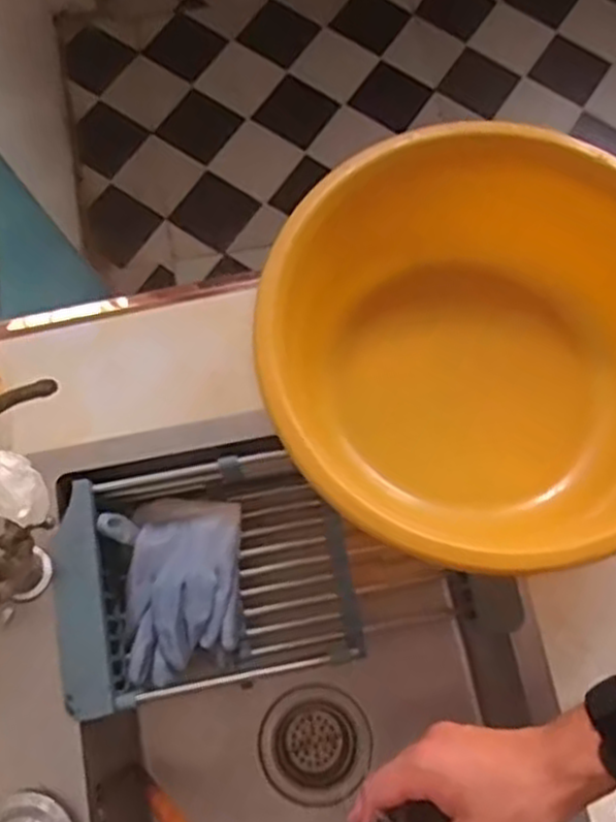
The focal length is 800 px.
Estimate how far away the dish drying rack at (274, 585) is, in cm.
70.3
